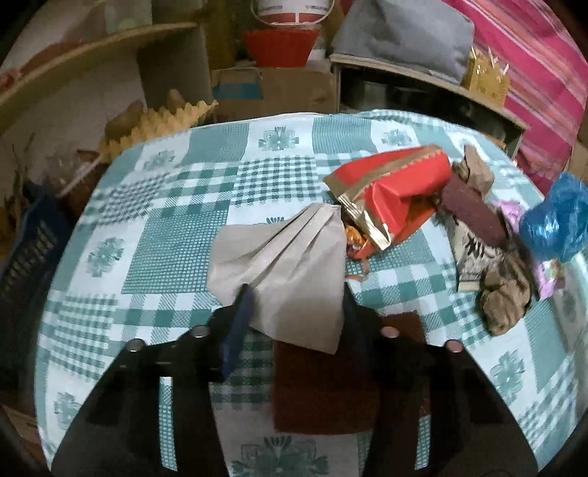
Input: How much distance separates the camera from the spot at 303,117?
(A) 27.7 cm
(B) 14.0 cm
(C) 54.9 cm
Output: A
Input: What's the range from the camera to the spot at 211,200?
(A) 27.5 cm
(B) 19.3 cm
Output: B
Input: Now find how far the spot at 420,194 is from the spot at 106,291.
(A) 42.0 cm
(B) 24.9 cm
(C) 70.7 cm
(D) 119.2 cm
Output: B
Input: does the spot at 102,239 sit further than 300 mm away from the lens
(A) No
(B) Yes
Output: A
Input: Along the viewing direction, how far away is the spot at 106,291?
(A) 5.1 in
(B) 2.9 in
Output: A
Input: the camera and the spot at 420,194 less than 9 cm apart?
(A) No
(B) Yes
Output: A
